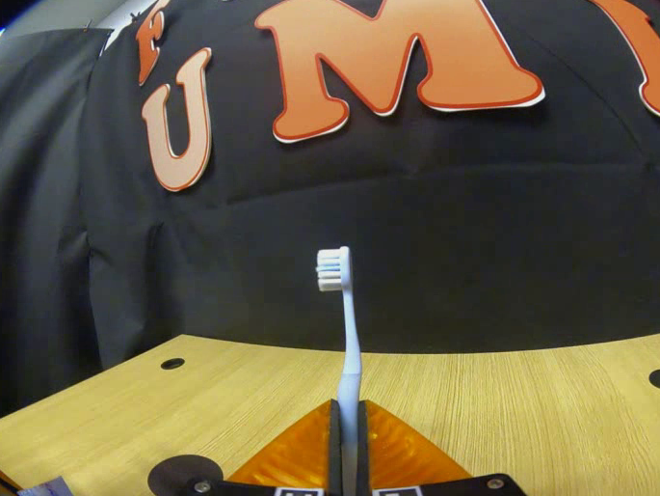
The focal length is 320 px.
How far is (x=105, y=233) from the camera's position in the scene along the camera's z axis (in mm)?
703

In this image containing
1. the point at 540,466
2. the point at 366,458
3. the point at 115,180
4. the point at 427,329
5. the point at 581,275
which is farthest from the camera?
the point at 115,180

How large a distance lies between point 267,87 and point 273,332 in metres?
0.507

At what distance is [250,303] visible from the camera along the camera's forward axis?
22.42 inches

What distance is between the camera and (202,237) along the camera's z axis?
586mm

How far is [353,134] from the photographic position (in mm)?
415

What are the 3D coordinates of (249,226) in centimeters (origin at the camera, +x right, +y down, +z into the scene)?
(-14.2, -4.4, 52.8)

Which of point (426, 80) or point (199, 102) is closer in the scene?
point (426, 80)

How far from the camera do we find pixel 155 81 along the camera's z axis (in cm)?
59.9

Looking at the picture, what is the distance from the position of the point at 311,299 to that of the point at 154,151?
21.64 inches

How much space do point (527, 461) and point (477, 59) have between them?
0.556 metres

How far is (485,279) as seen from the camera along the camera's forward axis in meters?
0.391

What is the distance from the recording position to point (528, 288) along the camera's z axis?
368mm

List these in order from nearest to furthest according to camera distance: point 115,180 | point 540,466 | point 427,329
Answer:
point 540,466, point 427,329, point 115,180

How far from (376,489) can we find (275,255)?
471 mm

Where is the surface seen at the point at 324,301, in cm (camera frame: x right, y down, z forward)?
(-1.0, 10.0, 50.5)

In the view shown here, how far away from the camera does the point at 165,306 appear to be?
2.320 feet

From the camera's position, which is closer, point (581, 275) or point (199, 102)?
point (581, 275)

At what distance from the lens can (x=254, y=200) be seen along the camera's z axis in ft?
1.675

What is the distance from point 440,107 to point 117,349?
3.296 ft

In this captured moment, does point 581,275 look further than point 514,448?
Yes

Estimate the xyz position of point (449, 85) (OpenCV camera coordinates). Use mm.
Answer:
(156, -253, 341)

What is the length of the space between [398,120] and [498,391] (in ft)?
1.445
